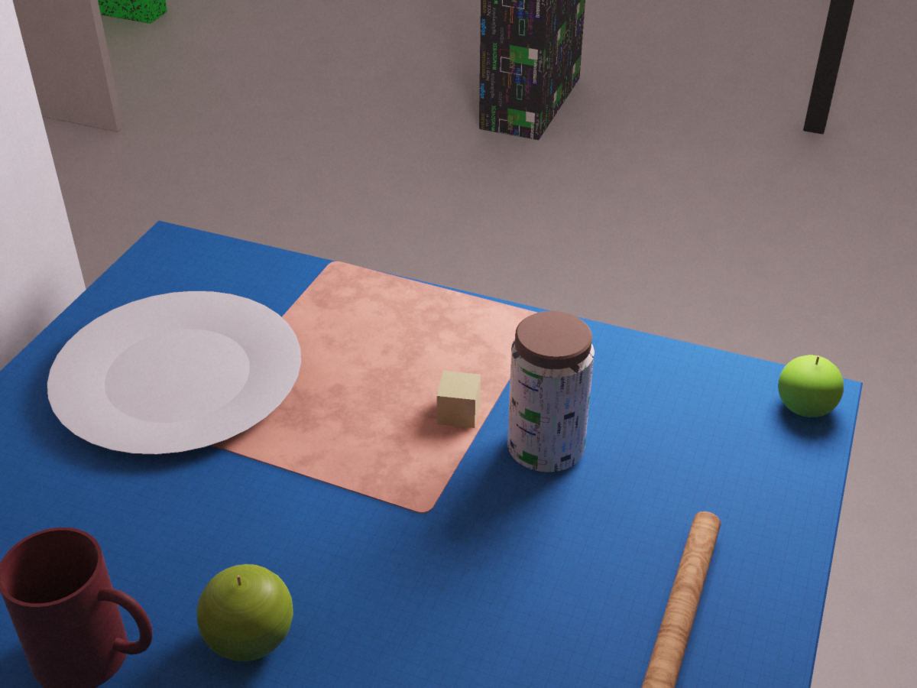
range delta the jar @ (x=549, y=391) minus the mug @ (x=76, y=622): 165 millimeters
the block @ (x=458, y=399) z distance from camera: 1147 millimeters
the plate @ (x=173, y=372) camera distance: 1228 millimeters
the surface at (x=75, y=618)-the surface at (x=264, y=380) closer to camera: The surface at (x=75, y=618)
distance camera to the surface at (x=179, y=310): 1299 millimeters
